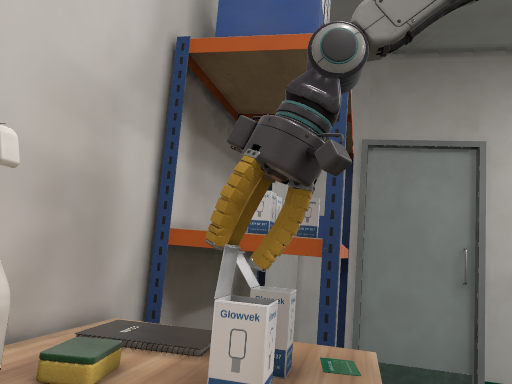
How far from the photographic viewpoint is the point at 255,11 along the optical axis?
114.7 centimetres

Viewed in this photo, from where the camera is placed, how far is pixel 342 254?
1.229 metres

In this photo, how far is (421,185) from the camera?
11.961ft

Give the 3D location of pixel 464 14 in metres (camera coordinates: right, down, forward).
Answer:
(1.541, -1.312, 3.134)

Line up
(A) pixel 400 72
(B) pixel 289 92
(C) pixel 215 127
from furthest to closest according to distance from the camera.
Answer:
(A) pixel 400 72 > (C) pixel 215 127 > (B) pixel 289 92

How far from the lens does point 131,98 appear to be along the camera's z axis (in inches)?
37.09

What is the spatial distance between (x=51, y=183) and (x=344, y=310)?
5.459 ft

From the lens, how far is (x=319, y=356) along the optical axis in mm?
698

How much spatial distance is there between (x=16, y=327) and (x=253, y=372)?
0.439 m

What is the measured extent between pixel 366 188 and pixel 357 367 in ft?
10.568

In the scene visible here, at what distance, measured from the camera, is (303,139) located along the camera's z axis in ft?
1.415

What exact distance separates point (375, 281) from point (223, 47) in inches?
117.37

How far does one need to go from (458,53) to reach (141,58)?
349.9 cm

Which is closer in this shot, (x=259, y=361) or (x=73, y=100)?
(x=259, y=361)

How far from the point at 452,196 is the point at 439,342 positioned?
3.941 ft

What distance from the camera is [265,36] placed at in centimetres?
106.5

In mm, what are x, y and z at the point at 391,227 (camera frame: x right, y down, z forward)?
(1166, 306, 3651)

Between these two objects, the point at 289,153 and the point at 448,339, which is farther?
the point at 448,339

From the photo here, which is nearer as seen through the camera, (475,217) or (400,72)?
(475,217)

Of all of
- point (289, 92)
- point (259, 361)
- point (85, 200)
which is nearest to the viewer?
point (259, 361)

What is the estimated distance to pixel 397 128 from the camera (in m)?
3.710

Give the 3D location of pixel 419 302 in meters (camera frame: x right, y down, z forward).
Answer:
(1.354, 0.915, 3.511)

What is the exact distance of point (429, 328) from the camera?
3.465 metres
